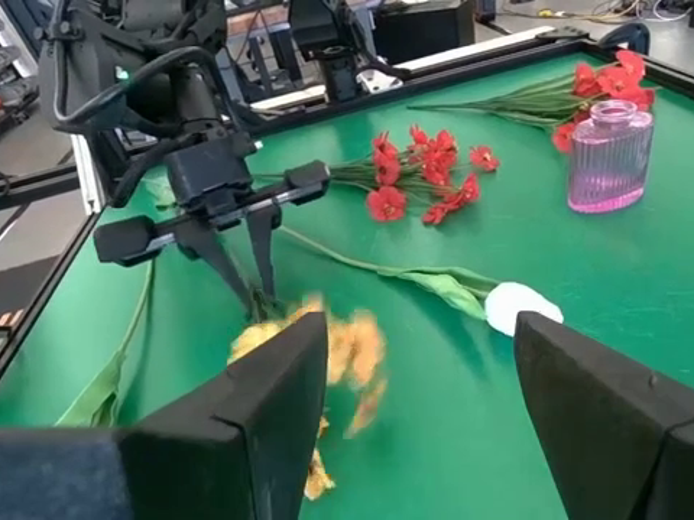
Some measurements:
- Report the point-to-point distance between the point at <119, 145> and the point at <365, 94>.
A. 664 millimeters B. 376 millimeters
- B
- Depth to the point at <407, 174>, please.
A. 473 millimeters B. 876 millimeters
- A
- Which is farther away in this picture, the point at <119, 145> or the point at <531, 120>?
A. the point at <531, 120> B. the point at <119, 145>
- B
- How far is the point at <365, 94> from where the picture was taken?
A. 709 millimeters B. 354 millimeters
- A
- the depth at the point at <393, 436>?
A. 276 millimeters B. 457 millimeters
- A
